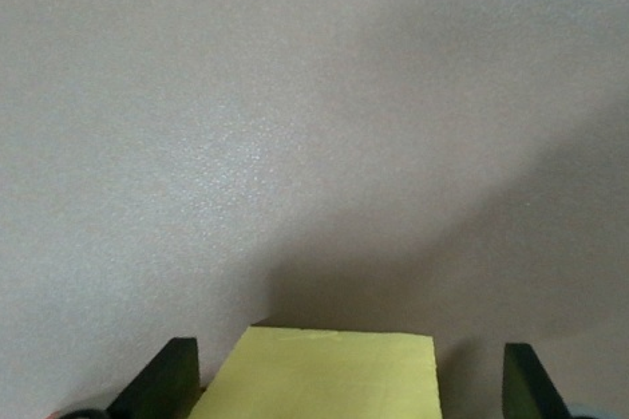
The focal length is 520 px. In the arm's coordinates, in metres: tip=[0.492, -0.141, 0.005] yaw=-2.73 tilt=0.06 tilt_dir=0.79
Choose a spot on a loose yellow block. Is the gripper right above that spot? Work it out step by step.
Loose yellow block: at (315, 408)
Going straight down, the gripper lands at: (351, 369)
Gap right in the picture ≈ -0.005 m
Gap up in the picture ≈ 0.006 m (measured parallel to the ground, though from here the point appears below the landing spot)
Picture right, in the arm's axes = (cos(yaw), sin(yaw)) = (cos(-2.73), sin(-2.73)) = (-0.916, -0.400)
Picture up, in the arm's axes = (-sin(yaw), cos(yaw)) = (0.400, -0.916)
Move = gap right × picture right + gap up × picture up = -0.005 × (-0.916, -0.400) + 0.006 × (0.400, -0.916) = (0.007, -0.003) m
New position = tip + move = (0.492, -0.141) + (0.007, -0.003) = (0.499, -0.144) m
Distance to move = √(0.007² + (-0.003)²) = 0.008 m
Lined up (within 0.02 m)? 0.008 < 0.02, so yes
